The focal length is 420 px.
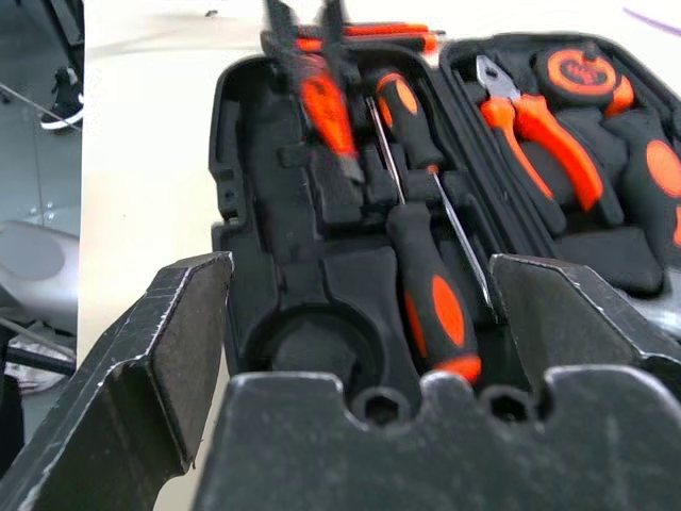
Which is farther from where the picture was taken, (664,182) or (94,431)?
(664,182)

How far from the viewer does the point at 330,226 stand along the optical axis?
212 mm

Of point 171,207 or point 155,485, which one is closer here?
point 155,485

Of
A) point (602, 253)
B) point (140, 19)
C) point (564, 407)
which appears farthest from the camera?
point (140, 19)

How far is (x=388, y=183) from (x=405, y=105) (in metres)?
0.063

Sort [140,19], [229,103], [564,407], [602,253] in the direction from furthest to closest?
[140,19], [229,103], [602,253], [564,407]

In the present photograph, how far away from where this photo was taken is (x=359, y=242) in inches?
8.36

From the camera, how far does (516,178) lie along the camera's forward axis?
0.221 meters

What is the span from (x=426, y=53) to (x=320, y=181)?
0.174 m

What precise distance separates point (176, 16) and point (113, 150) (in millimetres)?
172

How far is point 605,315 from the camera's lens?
0.207 ft

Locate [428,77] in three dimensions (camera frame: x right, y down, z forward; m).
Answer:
(0.060, -0.113, 0.265)

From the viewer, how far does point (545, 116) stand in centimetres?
24.4

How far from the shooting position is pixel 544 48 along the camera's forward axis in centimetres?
29.0

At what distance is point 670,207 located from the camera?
21.0 cm

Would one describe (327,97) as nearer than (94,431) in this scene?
No

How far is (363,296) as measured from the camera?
18.4cm

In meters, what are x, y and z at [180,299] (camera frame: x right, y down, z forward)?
(-0.025, 0.007, 0.068)

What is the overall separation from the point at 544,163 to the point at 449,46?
111 millimetres

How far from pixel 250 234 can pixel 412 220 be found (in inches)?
3.13

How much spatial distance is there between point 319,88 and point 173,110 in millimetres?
121

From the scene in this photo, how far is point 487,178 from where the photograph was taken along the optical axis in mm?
222

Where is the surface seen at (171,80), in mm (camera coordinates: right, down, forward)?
(-120, -128, 306)
